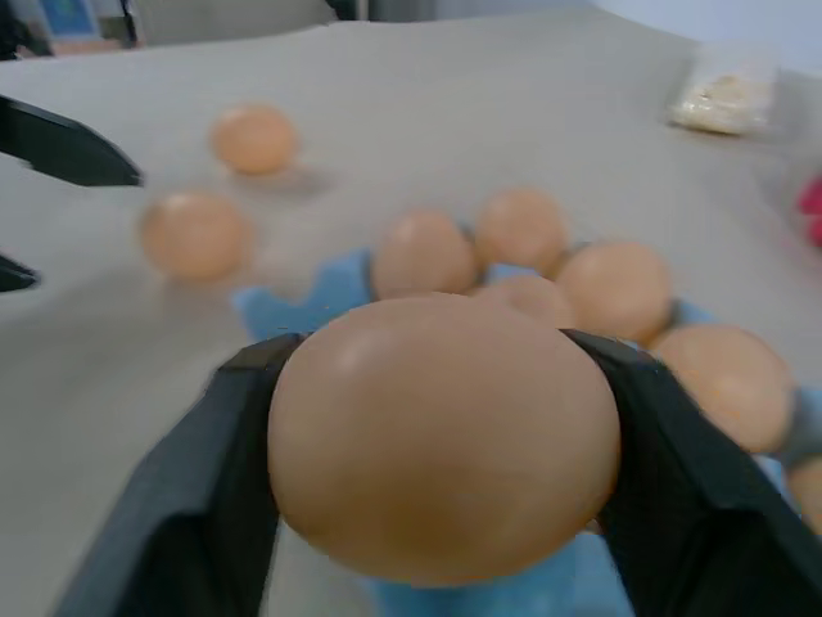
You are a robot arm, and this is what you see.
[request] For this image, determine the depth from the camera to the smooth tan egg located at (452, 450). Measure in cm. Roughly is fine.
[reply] 6 centimetres
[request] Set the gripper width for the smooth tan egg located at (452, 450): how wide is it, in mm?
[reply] 48 millimetres
